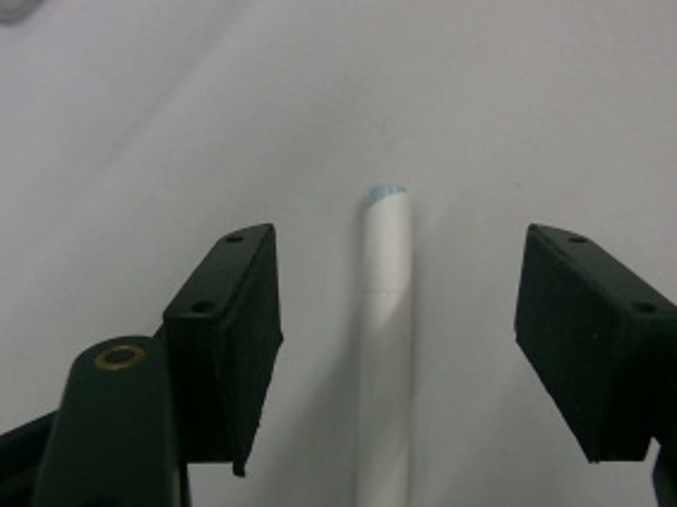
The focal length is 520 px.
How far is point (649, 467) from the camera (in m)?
0.138
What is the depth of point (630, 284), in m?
0.081
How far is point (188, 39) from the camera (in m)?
0.153
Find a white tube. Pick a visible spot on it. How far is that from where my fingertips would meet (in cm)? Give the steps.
Where the fingertips would meet: pixel (388, 265), depth ≈ 10.8 cm
White tube: pixel (385, 392), depth ≈ 12.9 cm
Forward = object depth - fingertip depth = 12.9 - 10.8 = 2.1 cm
Right of the fingertips ≈ 0.0 cm
Down from the fingertips ≈ 3.0 cm
Distance = √(forward² + right² + down²) = √(2.1² + 0.0² + 3.0²) = 3.7 cm
